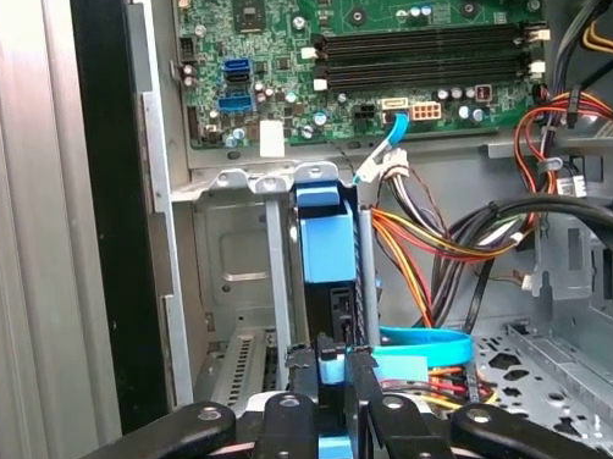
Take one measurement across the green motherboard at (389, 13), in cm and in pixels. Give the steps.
Actual span ≈ 24.2 cm
Edges: (179, 22), (541, 7)
Apparent span = √((541 - 179)² + (22 - 7)²) = 362 px
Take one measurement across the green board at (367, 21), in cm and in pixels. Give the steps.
Actual span ≈ 23.8 cm
Edges: (178, 21), (536, 21)
Apparent span = 536 - 178 = 358 px
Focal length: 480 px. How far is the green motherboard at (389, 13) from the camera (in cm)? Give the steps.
Distance = focal length · actual span / apparent span = 480 · 24.2 / 362 = 32.1 cm
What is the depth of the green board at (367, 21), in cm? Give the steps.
Distance = focal length · actual span / apparent span = 480 · 23.8 / 358 = 31.9 cm
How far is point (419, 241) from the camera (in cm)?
28.4
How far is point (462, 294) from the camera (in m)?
0.351
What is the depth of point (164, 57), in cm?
28.8
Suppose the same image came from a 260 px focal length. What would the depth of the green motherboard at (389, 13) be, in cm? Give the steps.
Distance = focal length · actual span / apparent span = 260 · 24.2 / 362 = 17.4 cm
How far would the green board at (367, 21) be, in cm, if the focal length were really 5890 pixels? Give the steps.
Distance = focal length · actual span / apparent span = 5890 · 23.8 / 358 = 391.6 cm
